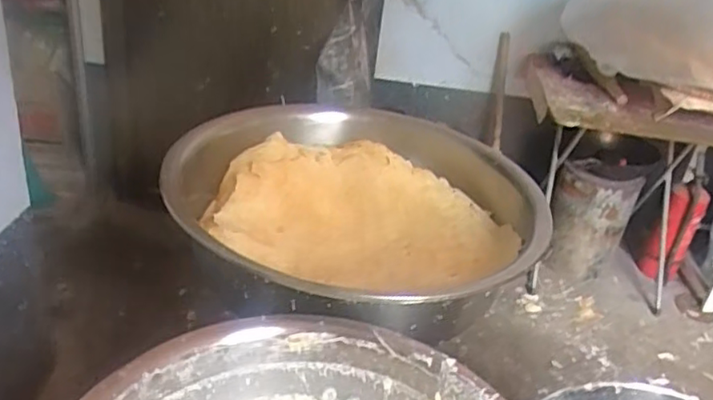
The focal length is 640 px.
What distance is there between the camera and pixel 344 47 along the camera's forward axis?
1.768 meters

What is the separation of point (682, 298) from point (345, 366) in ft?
5.624

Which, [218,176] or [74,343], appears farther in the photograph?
[74,343]

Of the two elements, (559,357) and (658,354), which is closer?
(559,357)

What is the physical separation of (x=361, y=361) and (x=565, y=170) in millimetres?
1680

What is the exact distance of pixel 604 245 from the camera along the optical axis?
2.208 meters

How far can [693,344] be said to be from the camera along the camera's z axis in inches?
81.56

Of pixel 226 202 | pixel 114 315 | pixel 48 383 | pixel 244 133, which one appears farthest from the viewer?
pixel 114 315

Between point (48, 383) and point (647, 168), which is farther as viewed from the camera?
point (647, 168)

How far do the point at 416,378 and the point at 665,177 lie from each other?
1719 millimetres

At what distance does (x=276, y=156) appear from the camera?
1.236 metres

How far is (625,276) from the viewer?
2.203 metres

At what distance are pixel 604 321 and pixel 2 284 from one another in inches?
70.01

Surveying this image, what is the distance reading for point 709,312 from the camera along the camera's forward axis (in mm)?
2124

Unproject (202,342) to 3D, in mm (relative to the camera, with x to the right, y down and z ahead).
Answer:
(-196, 180, 806)

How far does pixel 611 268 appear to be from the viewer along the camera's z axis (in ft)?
7.227

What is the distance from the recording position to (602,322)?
2.119 metres

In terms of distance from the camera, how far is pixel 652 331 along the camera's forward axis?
6.973ft

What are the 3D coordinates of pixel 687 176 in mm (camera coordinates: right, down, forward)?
(1129, -81, 2168)

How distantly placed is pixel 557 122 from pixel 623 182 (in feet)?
1.103

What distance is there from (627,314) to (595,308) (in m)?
0.159

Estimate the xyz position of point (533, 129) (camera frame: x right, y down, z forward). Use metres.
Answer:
(0.637, -0.255, 2.283)

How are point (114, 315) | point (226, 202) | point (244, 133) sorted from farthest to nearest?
point (114, 315) → point (244, 133) → point (226, 202)
